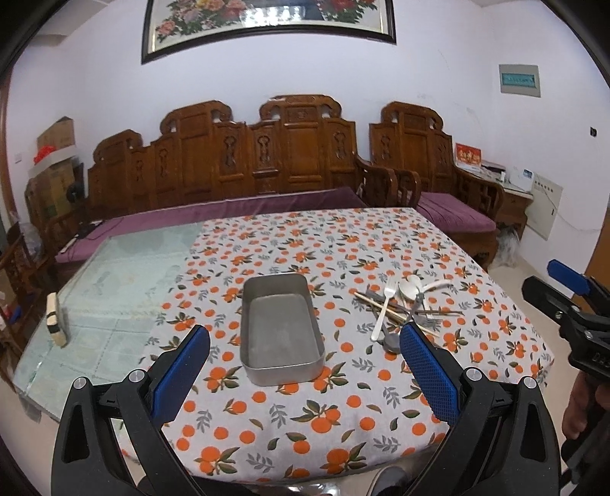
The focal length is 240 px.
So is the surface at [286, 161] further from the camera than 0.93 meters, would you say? yes
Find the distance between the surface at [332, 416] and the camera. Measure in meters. About 0.271 meters.
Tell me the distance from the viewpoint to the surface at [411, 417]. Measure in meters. Around 0.253 meters.
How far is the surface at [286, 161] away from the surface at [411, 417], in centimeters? Around 143.4 centimeters, point to point.
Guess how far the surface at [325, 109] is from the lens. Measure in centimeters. The surface at [325, 109] sits about 129.4 centimeters away.
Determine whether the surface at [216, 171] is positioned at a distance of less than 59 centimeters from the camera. no
